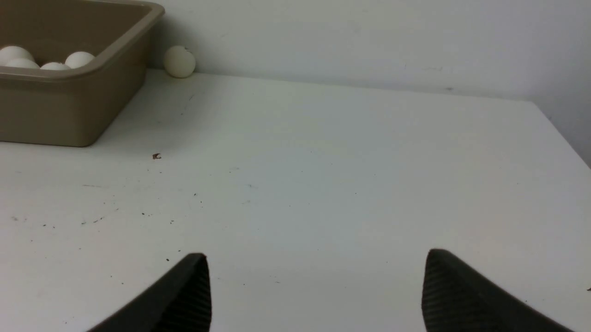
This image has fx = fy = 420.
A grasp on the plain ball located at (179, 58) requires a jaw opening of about 1.6 inches.
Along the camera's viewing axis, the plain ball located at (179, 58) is 21.5 inches out.
